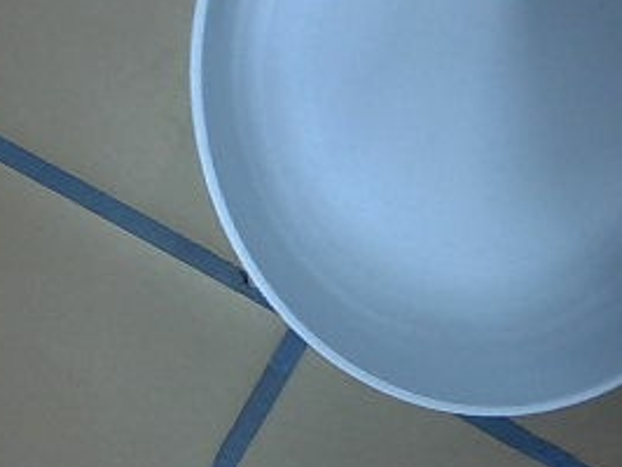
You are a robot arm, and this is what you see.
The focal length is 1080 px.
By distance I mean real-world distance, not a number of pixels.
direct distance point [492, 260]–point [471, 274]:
0.9 centimeters
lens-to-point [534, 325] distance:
36.6 centimeters
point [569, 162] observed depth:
37.2 centimeters
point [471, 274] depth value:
37.8 centimeters
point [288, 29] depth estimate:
35.5 centimeters
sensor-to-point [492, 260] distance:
37.8 centimeters
